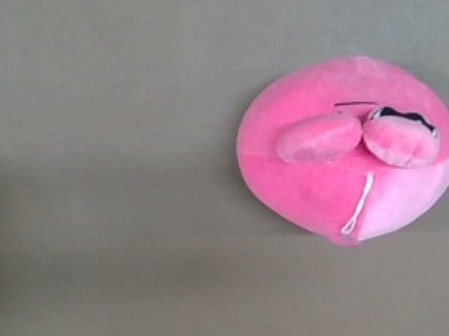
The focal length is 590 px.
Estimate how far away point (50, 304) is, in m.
0.62
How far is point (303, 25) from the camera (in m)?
0.56
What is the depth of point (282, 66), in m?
0.57
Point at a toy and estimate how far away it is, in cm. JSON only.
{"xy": [343, 143], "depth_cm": 40.5}
